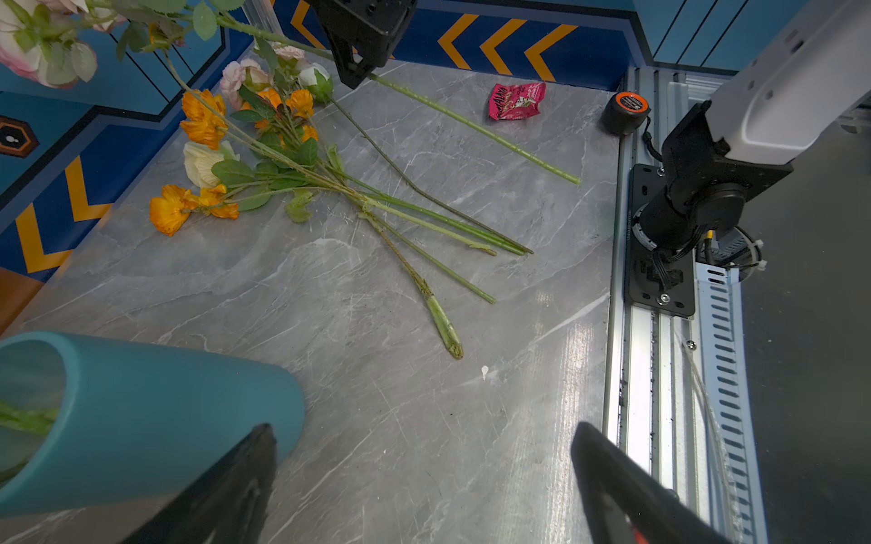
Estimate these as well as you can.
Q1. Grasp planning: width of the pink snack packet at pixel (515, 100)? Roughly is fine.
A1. 0.08 meters.

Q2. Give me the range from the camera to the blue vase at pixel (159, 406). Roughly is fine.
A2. 0.17 meters.

